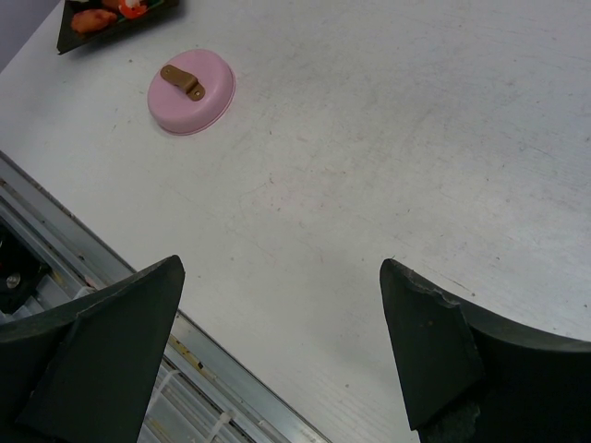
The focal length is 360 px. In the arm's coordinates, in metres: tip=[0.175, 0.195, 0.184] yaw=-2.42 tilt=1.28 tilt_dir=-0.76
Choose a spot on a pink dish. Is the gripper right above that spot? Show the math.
Pink dish: pixel (181, 115)
Going straight down, the gripper lands at: (351, 319)
Gap right in the picture ≈ -0.176 m
Gap up in the picture ≈ 0.228 m
Picture right, in the arm's axes = (cos(yaw), sin(yaw)) = (cos(-2.42), sin(-2.42)) = (-0.751, -0.661)
Picture up, in the arm's axes = (-sin(yaw), cos(yaw)) = (0.661, -0.751)
Move = gap right × picture right + gap up × picture up = -0.176 × (-0.751, -0.661) + 0.228 × (0.661, -0.751) = (0.283, -0.055) m
Target = tip + move = (0.175, 0.195) + (0.283, -0.055) = (0.458, 0.140) m
Distance to move = √(0.283² + (-0.055)²) = 0.288 m
Lined up (within 0.02 m)? 0.288 ≥ 0.02, so no
